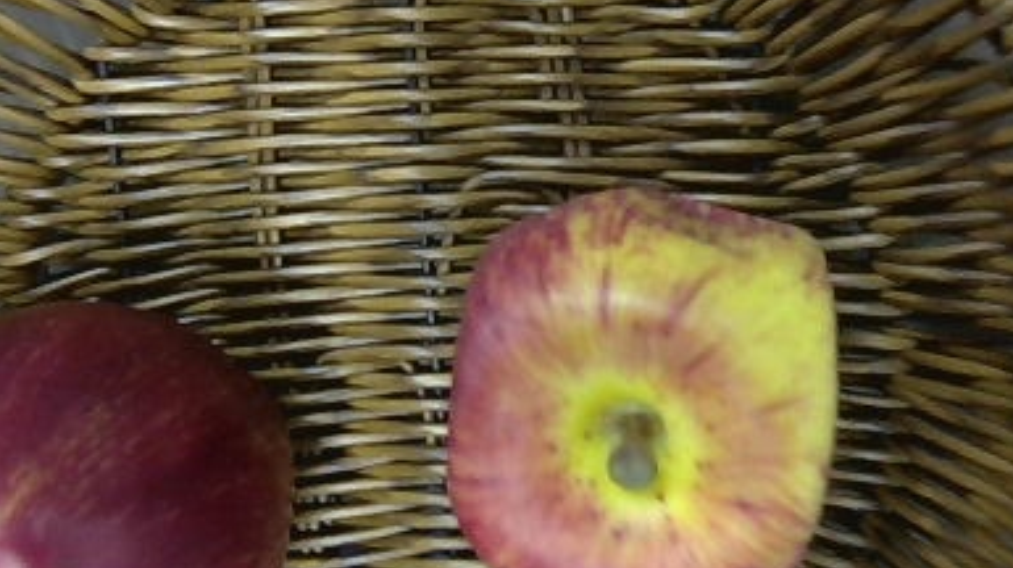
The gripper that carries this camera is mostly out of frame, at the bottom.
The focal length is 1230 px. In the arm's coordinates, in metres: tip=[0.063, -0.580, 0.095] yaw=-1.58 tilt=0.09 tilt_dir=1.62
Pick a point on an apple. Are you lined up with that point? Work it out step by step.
Apple: at (643, 390)
Spot straight below the gripper: (658, 482)
Error right in the image ~ -0.002 m
Error up in the image ~ 0.014 m
Image right, in the arm's axes = (cos(yaw), sin(yaw)) = (cos(-1.58), sin(-1.58)) = (-0.009, -1.000)
Image up, in the arm's axes = (-sin(yaw), cos(yaw)) = (1.000, -0.009)
Move = error right * image right + error up * image up = -0.002 * (-0.009, -1.000) + 0.014 * (1.000, -0.009) = (0.014, 0.002) m
Target = tip + move = (0.063, -0.580) + (0.014, 0.002) = (0.077, -0.578) m
Length of the move = sqrt(0.014**2 + 0.002**2) = 0.014 m
Lined up (within 0.02 m)? 0.014 < 0.02, so yes
